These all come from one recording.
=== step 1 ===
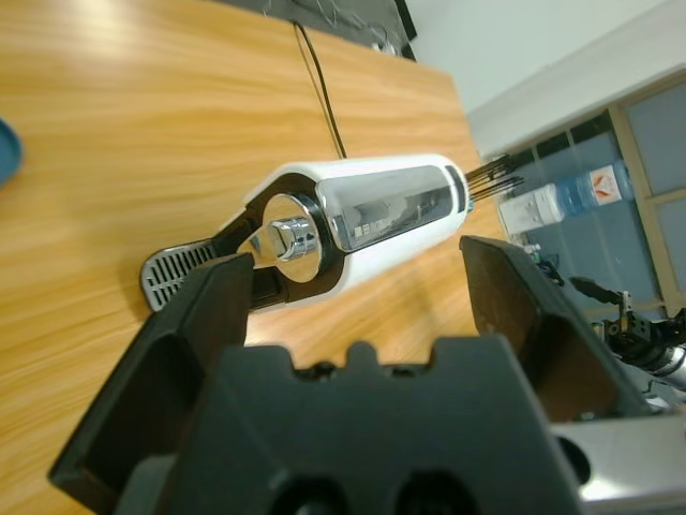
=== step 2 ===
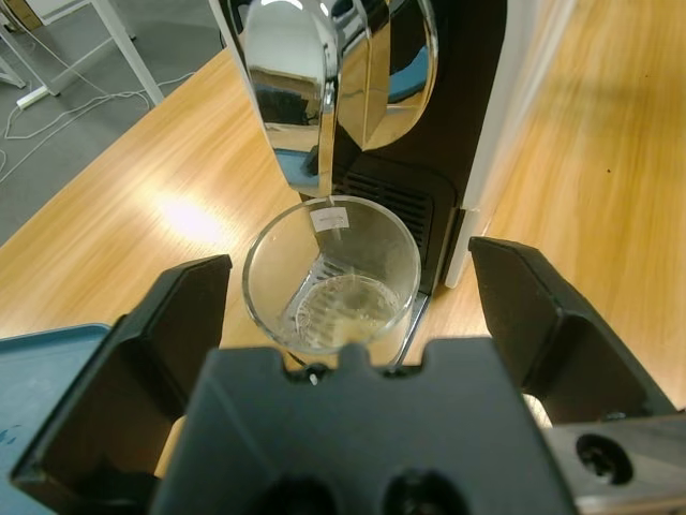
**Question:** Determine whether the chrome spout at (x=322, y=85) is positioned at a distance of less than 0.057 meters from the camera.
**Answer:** no

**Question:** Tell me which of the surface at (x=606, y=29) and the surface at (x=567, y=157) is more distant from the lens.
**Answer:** the surface at (x=606, y=29)

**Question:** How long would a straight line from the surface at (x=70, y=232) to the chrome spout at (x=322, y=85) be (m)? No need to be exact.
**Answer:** 0.35 meters

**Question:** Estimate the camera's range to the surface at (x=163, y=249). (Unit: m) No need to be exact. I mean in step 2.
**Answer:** 0.28 meters

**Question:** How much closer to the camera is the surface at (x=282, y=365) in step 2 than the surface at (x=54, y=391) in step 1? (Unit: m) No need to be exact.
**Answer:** 0.19 meters

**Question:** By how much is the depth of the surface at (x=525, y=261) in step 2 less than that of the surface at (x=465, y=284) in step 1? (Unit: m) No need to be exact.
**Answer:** 0.66 meters

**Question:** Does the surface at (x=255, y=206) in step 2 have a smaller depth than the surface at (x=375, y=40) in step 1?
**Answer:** yes

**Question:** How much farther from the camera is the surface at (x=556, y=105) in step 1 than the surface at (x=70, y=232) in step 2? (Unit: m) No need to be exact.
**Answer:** 1.70 meters

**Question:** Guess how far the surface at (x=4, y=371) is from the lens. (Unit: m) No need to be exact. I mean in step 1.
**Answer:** 0.23 meters

